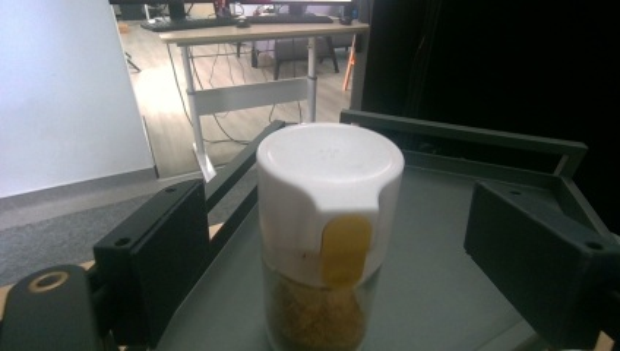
Query: Give a pixel on the jar, and its distance along the optical axis in inches.
Result: column 326, row 234, 4 in
Query: Work out how far point column 120, row 204 is from the camera's viewpoint. Answer in inches. A rough figure will do.
Result: about 61 in
Query: Can you tell how far point column 144, row 157 is from the camera in inches? A rough figure will do.
Result: about 67 in
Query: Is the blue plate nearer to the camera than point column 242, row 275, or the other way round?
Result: not in the image
